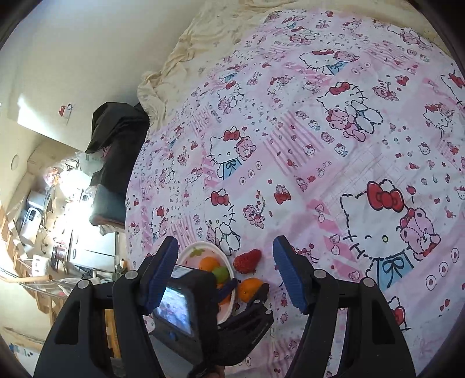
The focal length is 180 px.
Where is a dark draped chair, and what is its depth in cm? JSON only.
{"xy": [116, 139], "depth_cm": 101.0}
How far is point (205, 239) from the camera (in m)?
0.374
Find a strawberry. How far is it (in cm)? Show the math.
Pixel: (247, 260)
Edge pixels: (234, 268), (261, 257)
Span in the image = √((261 − 234)² + (268 − 257)²) = 29 px
Actual span ≈ 4.6 cm
Depth = focal length × actual span ÷ span in the image = 180 × 4.6 ÷ 29 = 28.6 cm
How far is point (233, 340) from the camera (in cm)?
13.4
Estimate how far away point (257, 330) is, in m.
0.146
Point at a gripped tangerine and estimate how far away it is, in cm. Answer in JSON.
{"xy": [249, 288], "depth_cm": 23.7}
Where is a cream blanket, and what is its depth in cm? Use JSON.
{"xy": [180, 52], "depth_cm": 98.6}
